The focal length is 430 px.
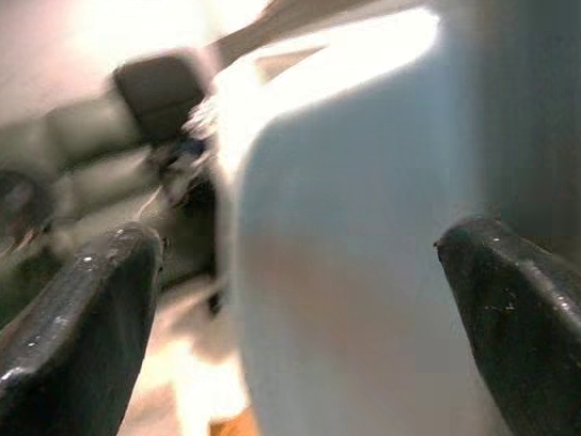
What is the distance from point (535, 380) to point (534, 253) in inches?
0.82

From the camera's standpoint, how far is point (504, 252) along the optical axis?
0.078 m

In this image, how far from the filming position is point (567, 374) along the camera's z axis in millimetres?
63

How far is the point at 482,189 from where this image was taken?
0.327 ft

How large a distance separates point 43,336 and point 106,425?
0.067ft

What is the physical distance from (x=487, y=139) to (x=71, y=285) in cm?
9.3

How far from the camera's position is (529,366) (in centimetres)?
7.2

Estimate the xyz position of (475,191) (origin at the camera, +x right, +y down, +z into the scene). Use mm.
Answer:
(43, -6, 100)

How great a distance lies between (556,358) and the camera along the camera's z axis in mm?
65

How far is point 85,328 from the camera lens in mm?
62

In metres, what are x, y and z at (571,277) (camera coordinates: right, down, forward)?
(0.045, 0.009, 0.069)

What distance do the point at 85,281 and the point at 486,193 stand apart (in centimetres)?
8.6

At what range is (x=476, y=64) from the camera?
101mm

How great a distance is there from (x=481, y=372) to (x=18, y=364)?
0.083 meters

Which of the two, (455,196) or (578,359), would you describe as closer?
(578,359)

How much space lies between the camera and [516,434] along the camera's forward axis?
78 mm

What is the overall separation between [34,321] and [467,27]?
0.345 feet

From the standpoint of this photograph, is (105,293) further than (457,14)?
No

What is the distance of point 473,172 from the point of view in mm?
99

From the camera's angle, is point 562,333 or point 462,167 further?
point 462,167

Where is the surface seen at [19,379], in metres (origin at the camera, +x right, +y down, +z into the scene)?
(-0.035, 0.021, 0.054)
